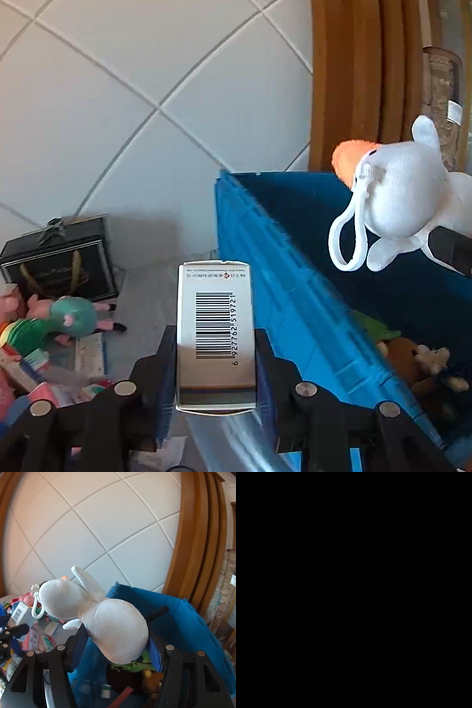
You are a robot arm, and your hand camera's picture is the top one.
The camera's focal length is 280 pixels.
how long is the barcode at pixel [217, 334] actually, not in the image
Answer in centimeters.
Answer:
2.5cm
How wide does the hand have to open to take the barcode at pixel [217, 334] (centimeters)?
Answer:
1.4cm
Next: the black gift box at pixel [60, 265] or the barcode at pixel [217, 334], which is closer to the camera?
Answer:
the barcode
What distance separates the duck at pixel [411, 196] from the camera (centimeters)?
Answer:
8.9cm
depth of the blue bin at pixel [260, 246]
Answer in centimeters.
Answer:
32.6cm
How far do you reckon the duck at pixel [411, 196] is from the blue bin at pixel [260, 246] (centimeters)?
Answer:
23.9cm
